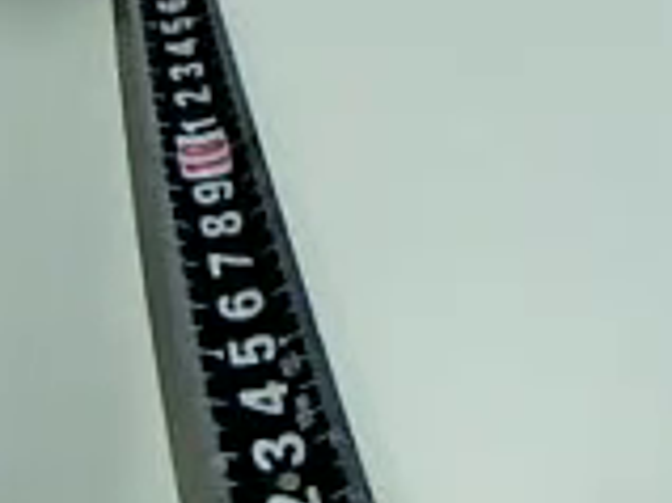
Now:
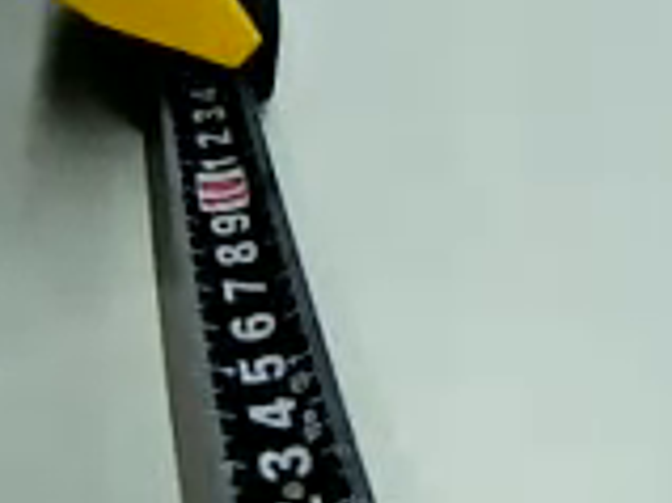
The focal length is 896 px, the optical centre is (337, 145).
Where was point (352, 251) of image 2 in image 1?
[259, 3]
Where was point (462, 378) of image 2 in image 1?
[336, 79]
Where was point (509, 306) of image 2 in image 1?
[377, 36]
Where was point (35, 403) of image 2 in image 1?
[12, 104]
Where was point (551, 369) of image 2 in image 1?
[405, 75]
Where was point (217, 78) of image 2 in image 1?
out of view
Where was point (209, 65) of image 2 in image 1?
out of view
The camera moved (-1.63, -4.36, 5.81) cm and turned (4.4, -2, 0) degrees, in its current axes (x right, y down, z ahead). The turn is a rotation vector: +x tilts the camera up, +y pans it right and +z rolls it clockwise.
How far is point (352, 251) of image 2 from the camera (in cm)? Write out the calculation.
In image 1: (259, 3)
Lens distortion: small
Without the rotation = (259, 3) rotated by (-4.4, 2, 0) degrees = (291, 73)
Disparity in y = 73 - 251 = -178 px
Pixels from centre = 73 - 145 = -72 px
Depth = (focal length * move down - pixels from centre * move ahead) / disparity = (896 * (-4.36) - (-72) * 5.81) / (-178) = (-3906.56 - (-418.32)) / (-178) = -3488.24 / (-178) = 19.6 cm
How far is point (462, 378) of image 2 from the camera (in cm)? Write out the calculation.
In image 1: (336, 79)
Lens distortion: too large to triangulate
Depth ~ 16.6 cm
